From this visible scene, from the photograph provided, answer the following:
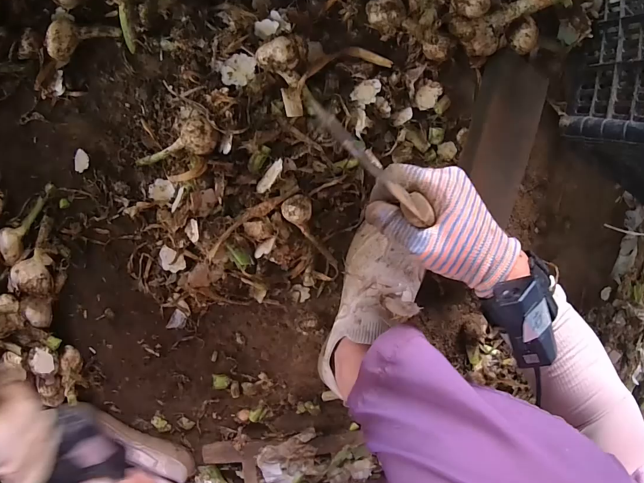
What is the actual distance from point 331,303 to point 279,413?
0.19 meters

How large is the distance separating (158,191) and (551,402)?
0.45m

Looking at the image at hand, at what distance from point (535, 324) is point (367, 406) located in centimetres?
15.7

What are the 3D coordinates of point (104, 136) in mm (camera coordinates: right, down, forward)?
(-258, -131, 363)

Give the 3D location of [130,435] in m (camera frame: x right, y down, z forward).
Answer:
(-0.297, 0.295, 0.439)

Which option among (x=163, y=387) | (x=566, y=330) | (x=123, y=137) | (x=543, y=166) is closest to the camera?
(x=566, y=330)

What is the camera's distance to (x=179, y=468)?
1.439 feet

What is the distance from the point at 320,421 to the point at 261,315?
0.685ft

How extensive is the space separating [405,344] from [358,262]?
0.440 feet

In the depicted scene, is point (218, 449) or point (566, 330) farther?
point (218, 449)

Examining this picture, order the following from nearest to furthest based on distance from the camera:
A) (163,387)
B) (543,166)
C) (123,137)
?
1. (123,137)
2. (543,166)
3. (163,387)

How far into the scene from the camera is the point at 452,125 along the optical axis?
1.242 ft

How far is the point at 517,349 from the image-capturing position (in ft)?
0.70

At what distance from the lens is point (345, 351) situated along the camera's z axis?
37.7 centimetres

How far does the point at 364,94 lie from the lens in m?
0.36

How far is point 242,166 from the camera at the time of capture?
364 mm

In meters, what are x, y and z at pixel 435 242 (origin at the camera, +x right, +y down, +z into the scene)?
(0.078, 0.000, 0.240)

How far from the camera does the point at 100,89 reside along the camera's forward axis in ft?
1.12

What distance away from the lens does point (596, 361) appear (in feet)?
0.73

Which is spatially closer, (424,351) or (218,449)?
(424,351)

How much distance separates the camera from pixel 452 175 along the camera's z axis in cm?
24.3

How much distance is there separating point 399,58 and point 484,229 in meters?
0.23

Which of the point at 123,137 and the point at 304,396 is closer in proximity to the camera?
the point at 123,137
